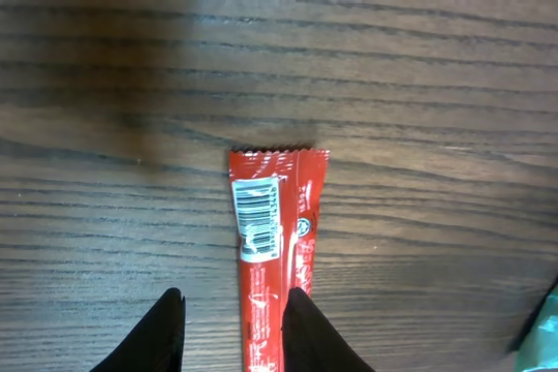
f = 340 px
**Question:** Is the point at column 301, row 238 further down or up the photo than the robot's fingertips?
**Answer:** up

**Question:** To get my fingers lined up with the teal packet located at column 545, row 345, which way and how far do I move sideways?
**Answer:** 18.3 centimeters right

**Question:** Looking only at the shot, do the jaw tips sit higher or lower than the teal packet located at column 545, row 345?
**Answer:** higher

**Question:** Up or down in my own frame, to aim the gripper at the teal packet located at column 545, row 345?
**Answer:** down

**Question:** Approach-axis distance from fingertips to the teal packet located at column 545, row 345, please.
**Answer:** 6.3 centimeters

